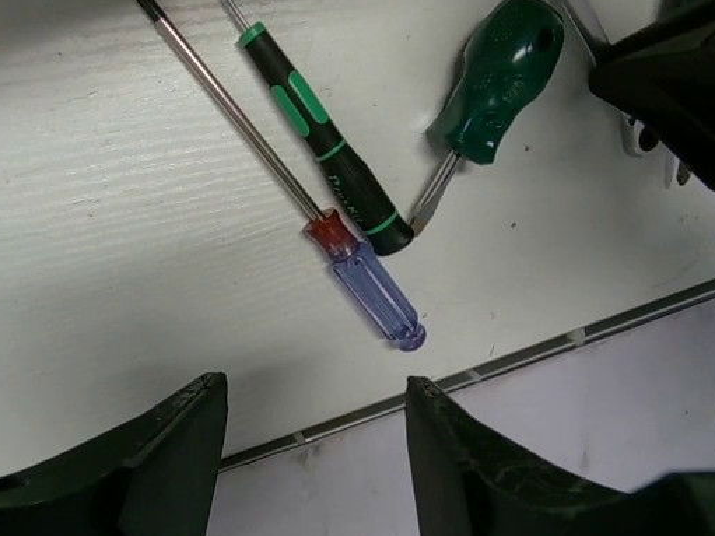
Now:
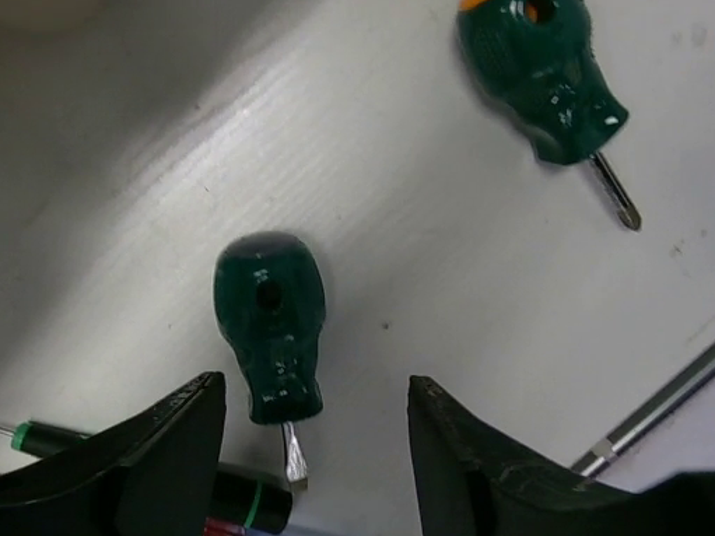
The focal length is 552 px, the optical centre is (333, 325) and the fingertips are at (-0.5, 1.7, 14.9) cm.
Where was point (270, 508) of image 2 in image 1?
[400, 229]
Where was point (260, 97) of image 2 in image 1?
out of view
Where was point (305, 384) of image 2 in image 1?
[493, 139]
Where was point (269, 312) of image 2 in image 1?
[534, 53]
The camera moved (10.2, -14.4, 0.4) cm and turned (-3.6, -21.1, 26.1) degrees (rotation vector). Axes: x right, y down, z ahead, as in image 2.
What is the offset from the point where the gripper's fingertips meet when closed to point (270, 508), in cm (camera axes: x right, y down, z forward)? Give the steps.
Match in image 1: (400, 229)
Lens distortion: small
Without the rotation = (400, 229) rotated by (3.6, 21.1, -26.1) degrees = (554, 110)
Disparity in y = 110 − 508 = -398 px
Pixels from centre = 110 − 325 = -215 px
Depth = (focal length × move down − pixels from centre × move ahead) ÷ disparity = (552 × (-14.4) − (-215) × 0.4) ÷ (-398) = (-7948.8 − (-86)) ÷ (-398) = -7862.8 ÷ (-398) = 19.8 cm
Right of the camera = (x − centre x) × depth ÷ focal length = (270 − 333) × 19.8 ÷ 552 = -2.3 cm
Down from the camera = (y − centre y) × depth ÷ focal length = (508 − 325) × 19.8 ÷ 552 = 6.6 cm
Offset = (right, down, depth) − fingertips = (-2.3, 6.6, 19.8) − (-0.5, 1.7, 14.9) = (-1.8, 4.9, 4.9) cm
If I closed now, would that point be between the fingertips? no
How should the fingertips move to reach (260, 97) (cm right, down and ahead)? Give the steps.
Match in image 1: out of view, so can't triangulate
Depth ≈ 17.1 cm
Right of the camera = (x − centre x) × depth ÷ focal length = (260 − 333) × 17.1 ÷ 552 = -2.3 cm
Down from the camera = (y − centre y) × depth ÷ focal length = (97 − 325) × 17.1 ÷ 552 = -7.1 cm
Offset = (right, down, depth) − fingertips = (-2.3, -7.1, 17.1) − (-0.5, 1.7, 14.9) = (-1.8, -8.8, 2.2) cm
If I closed now, would that point be between the fingertips? no
